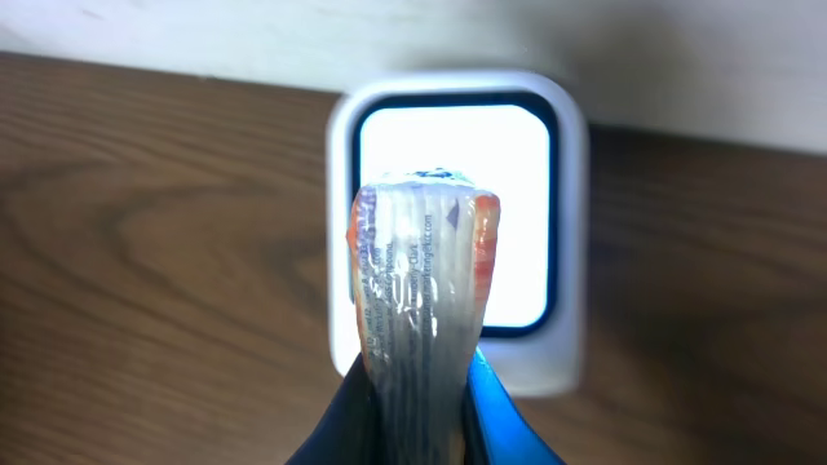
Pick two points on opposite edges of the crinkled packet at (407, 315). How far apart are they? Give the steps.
Actual size ≈ 2.3 cm
Endpoints: (357, 310), (480, 324)
Size in the image = √((480 - 357)² + (324 - 310)²) = 124 px
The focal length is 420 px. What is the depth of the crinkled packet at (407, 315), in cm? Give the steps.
Depth = focal length · actual size / size in the image = 420 · 2.3 / 124 = 7.8 cm
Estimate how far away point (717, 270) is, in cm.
20.5
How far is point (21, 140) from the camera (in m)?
0.274
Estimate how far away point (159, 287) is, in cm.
23.5
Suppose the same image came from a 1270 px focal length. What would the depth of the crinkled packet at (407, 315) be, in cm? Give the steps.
Depth = focal length · actual size / size in the image = 1270 · 2.3 / 124 = 23.6 cm
